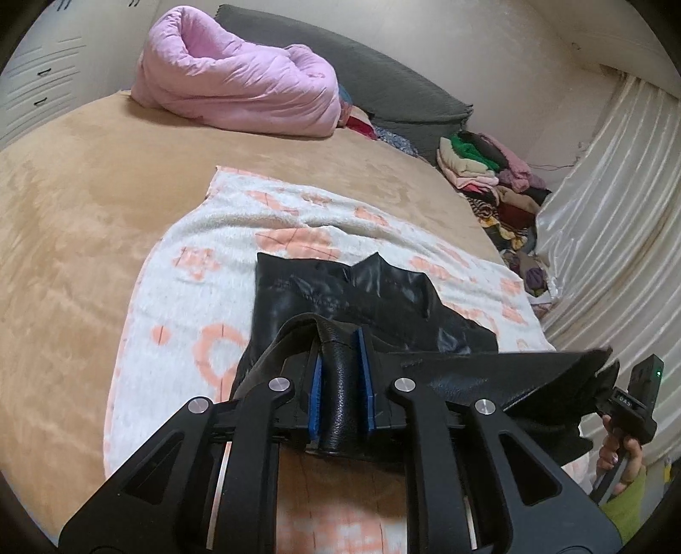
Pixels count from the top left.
Measured from the camera, the point at (421, 344) is 35.6 cm away.
Measured from the camera, the point at (413, 163) is 146.8 cm away.
Measured from the camera, the point at (501, 268) is 83.2 cm away.
Measured from the camera, the point at (301, 93) is 69.6 cm away.
Measured from the camera, the point at (510, 128) is 180.0 cm away.
Measured from the camera, the point at (198, 386) is 21.5 cm away.
The point at (386, 273) is at a depth of 44.5 cm.
As the crow flies, the point at (421, 344) to the point at (301, 93) is 79.8 cm.
